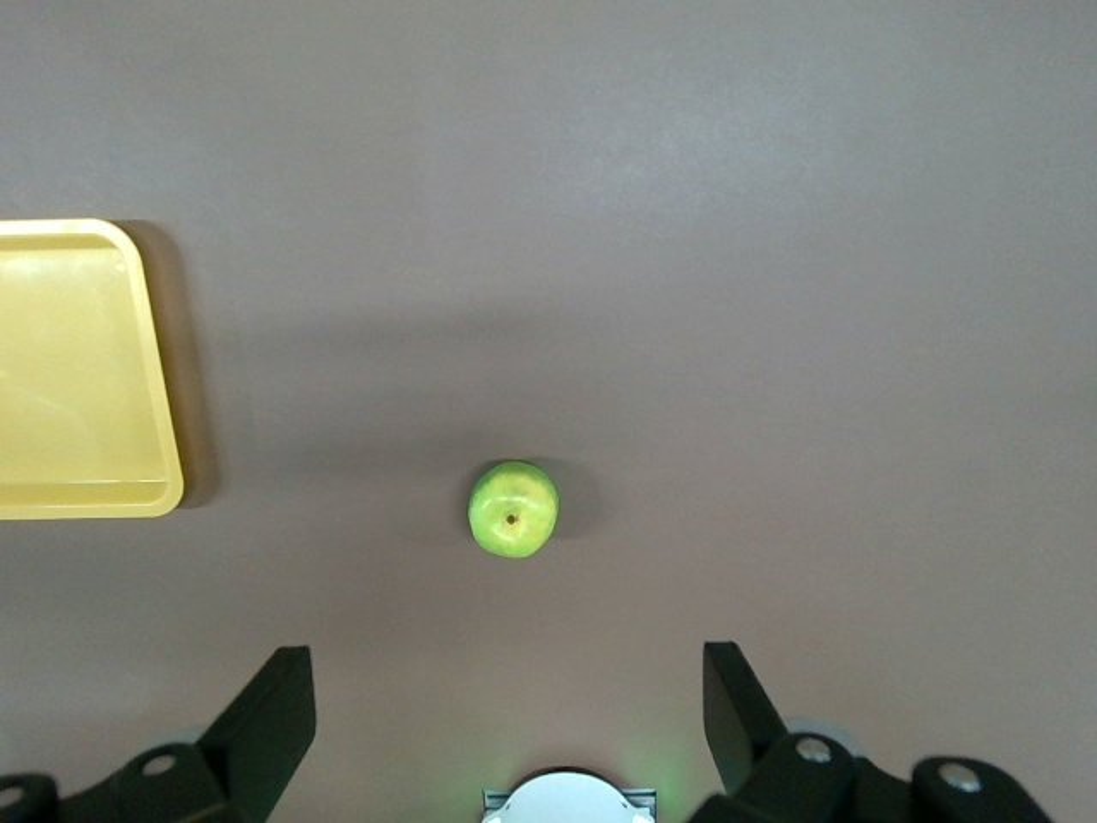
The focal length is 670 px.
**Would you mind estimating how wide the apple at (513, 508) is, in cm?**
About 7.5 centimetres across.

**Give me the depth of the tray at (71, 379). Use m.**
0.597 metres from the camera.

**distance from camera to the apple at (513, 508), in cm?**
That's 55.2 centimetres.

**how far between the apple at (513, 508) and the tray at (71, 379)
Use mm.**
Best guess: 422 millimetres.

